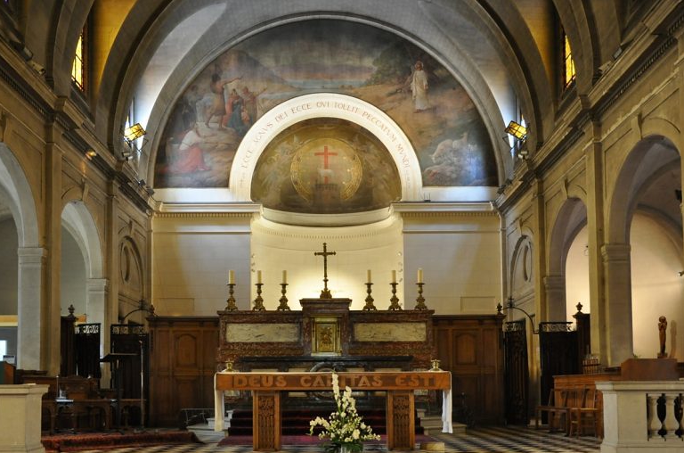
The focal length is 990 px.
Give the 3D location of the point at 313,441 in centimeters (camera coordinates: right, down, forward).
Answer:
(-39, 296, 1364)

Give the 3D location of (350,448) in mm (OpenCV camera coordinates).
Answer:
(99, 2601, 11609)

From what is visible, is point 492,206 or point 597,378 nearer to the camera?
point 597,378

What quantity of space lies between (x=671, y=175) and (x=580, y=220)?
2379mm

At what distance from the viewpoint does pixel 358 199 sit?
2882 cm

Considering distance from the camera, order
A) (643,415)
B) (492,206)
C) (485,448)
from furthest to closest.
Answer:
(492,206)
(485,448)
(643,415)

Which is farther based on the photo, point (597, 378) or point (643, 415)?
point (597, 378)

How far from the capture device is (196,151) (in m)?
27.7

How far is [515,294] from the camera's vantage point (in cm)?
2623

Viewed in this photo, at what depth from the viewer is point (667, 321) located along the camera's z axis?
25587 millimetres

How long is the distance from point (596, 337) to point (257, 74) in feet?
44.8

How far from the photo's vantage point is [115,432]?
15.9 m

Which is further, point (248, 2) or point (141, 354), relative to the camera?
point (248, 2)

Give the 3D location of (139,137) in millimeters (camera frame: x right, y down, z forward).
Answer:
(-5040, -2204, 24732)

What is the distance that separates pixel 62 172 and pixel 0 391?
909 cm

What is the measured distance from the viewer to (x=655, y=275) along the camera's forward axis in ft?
84.6

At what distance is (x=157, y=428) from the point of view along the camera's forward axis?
795 inches

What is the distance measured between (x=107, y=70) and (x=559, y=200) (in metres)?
10.2

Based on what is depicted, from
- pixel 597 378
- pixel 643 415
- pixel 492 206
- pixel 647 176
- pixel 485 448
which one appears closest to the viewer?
pixel 643 415

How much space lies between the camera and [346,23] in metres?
27.9

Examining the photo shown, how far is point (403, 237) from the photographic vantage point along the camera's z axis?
2725cm

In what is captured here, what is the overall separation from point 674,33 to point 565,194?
22.3ft

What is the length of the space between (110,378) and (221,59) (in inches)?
393
